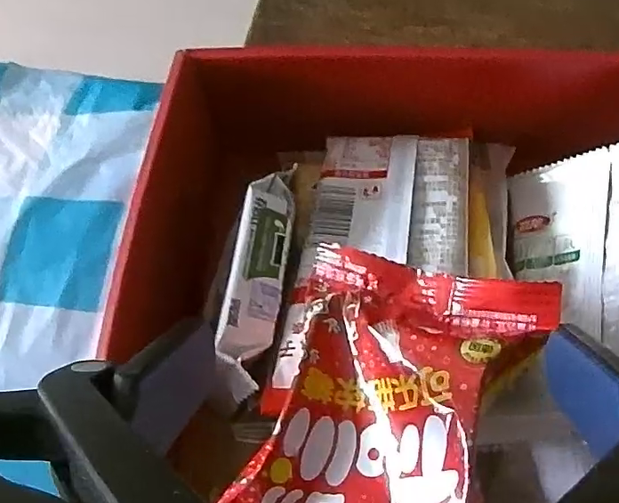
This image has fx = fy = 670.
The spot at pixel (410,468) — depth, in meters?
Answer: Around 0.160 meters.
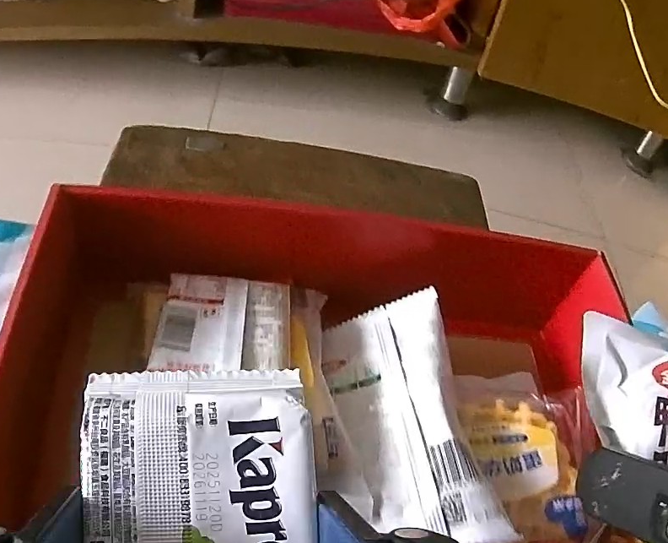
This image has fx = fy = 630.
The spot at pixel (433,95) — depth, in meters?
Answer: Around 0.992 meters.
